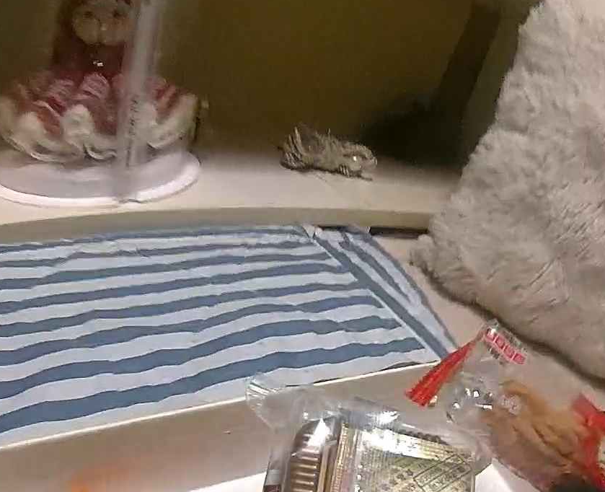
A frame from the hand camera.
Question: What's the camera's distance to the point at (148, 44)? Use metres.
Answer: About 0.346m from the camera.

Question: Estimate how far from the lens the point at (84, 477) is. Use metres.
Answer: It's 0.177m away.

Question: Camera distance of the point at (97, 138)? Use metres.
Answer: Roughly 0.376m from the viewpoint.

